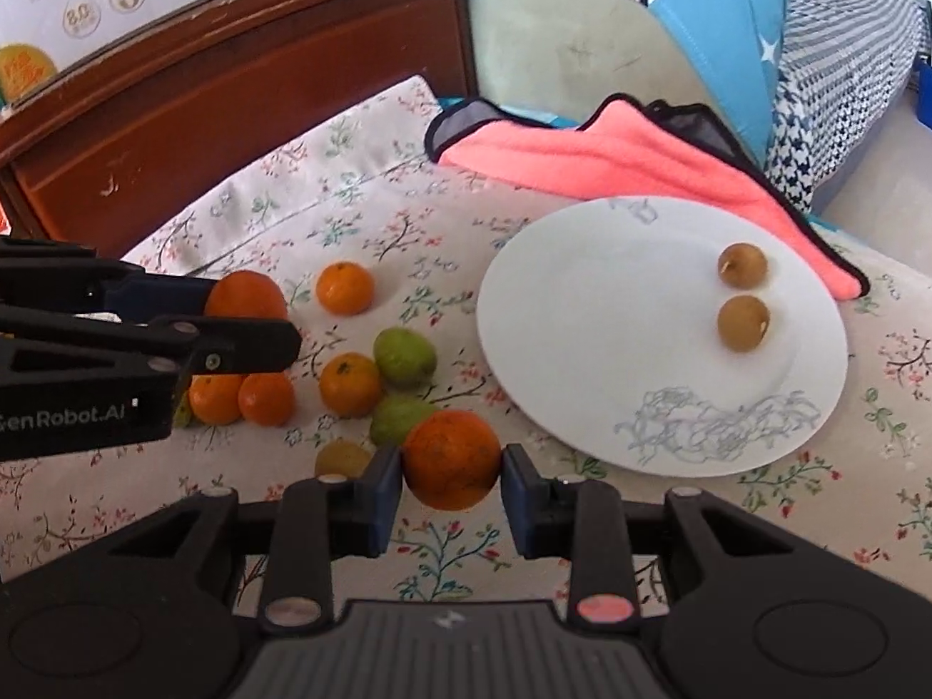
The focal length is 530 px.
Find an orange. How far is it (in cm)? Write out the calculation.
Position in the image: (453, 454)
Edge pixels: (451, 410), (451, 511)
Apparent size = 511 - 410 = 101 px
Actual size ~ 2.7 cm
Depth = focal length * actual size / apparent size = 530 * 2.7 / 101 = 14.2 cm
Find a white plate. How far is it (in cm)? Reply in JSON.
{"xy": [599, 303], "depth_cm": 28.3}
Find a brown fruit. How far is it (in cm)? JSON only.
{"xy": [742, 319], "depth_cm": 23.5}
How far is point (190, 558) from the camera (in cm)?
6.3
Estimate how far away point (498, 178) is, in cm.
39.5
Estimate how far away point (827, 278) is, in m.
0.258
